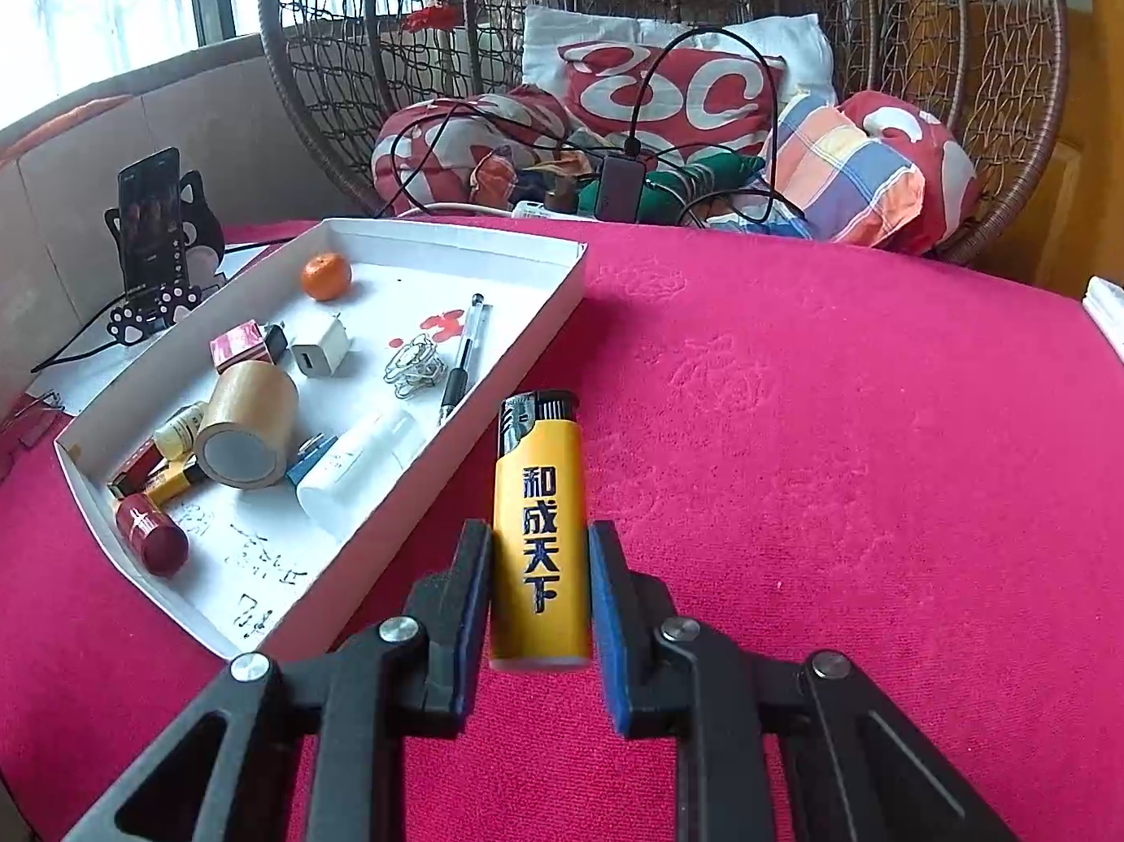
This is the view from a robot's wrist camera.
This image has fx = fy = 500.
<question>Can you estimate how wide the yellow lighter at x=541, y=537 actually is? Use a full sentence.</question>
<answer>The real width of the yellow lighter at x=541, y=537 is roughly 0.021m.</answer>
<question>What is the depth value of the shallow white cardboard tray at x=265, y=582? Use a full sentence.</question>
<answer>Looking through the camera, the shallow white cardboard tray at x=265, y=582 is about 0.189m away.</answer>
